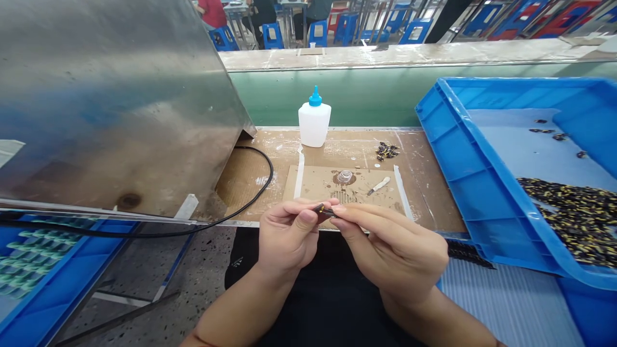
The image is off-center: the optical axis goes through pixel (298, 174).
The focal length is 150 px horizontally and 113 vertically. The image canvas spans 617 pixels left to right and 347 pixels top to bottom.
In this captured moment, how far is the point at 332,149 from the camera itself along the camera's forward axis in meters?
0.460

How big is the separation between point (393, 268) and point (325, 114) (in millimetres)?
371

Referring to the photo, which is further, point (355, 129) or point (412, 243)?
point (355, 129)

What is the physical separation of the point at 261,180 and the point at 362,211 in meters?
0.313

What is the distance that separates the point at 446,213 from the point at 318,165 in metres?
0.330

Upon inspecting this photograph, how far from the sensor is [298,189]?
38.7 centimetres

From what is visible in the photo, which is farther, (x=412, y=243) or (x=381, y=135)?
(x=381, y=135)

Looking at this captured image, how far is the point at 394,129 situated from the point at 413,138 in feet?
0.237

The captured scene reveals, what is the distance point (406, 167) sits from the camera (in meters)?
0.417

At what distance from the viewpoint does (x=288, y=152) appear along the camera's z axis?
0.461 metres

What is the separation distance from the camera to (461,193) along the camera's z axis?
0.343 m

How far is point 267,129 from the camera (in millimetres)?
529

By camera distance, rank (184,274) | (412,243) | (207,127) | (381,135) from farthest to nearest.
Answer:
(184,274)
(381,135)
(207,127)
(412,243)

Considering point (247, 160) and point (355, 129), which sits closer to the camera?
point (247, 160)

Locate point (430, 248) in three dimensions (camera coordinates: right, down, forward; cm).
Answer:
(10.4, 7.8, 11.9)

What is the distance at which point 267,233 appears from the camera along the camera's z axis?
18.9cm

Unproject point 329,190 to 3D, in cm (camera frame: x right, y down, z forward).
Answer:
(7.8, 5.2, 37.9)

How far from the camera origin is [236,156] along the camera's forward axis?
18.30 inches

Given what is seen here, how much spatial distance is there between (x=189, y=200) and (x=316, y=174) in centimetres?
28.5

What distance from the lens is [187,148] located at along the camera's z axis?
0.242 m

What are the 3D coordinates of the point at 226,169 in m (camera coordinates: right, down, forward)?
(-0.212, -0.022, 0.443)

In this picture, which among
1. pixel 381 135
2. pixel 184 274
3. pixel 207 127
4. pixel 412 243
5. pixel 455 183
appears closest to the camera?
pixel 412 243

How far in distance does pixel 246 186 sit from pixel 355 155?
33.1 centimetres
